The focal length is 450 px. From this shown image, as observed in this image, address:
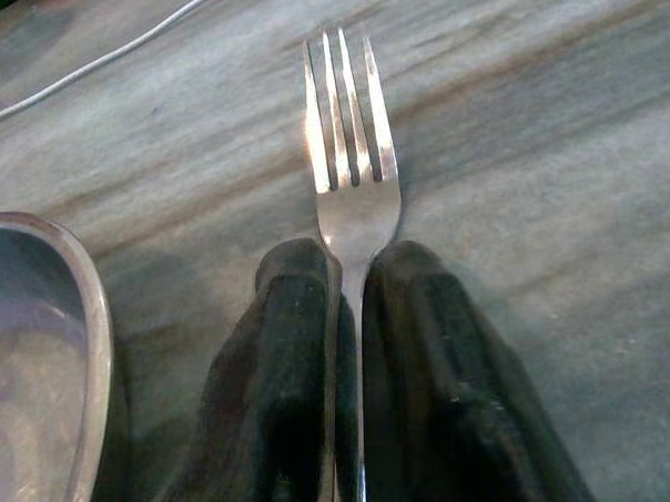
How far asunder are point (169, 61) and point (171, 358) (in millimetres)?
185

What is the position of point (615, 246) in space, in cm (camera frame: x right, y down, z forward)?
(5.7, -0.1, 9.1)

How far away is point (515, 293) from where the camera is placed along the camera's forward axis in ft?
0.30

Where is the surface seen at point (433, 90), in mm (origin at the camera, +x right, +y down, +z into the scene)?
(31, -50, 139)

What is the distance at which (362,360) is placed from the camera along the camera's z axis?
0.09 metres

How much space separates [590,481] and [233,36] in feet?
0.76

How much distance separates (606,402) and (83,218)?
0.17 meters

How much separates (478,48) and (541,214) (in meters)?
0.07

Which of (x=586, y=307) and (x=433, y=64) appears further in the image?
(x=433, y=64)

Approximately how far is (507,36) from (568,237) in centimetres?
8.3

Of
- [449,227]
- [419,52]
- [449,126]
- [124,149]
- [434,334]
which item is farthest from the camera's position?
[124,149]

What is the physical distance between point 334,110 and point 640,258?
10.2 cm

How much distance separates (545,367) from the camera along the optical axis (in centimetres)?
8.1

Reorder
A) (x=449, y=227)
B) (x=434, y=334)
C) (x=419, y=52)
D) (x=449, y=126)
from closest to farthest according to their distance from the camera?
(x=434, y=334) → (x=449, y=227) → (x=449, y=126) → (x=419, y=52)

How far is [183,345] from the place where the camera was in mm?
112

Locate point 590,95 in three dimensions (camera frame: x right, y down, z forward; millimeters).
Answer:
(67, -41, 117)

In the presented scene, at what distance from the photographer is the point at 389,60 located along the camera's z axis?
15.8 cm

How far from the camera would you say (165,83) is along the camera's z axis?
0.722 feet

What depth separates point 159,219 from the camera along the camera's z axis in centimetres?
15.0

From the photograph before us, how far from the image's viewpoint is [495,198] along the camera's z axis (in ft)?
0.35

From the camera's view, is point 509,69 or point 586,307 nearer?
point 586,307

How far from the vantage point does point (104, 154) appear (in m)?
0.20

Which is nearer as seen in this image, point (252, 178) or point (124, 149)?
point (252, 178)
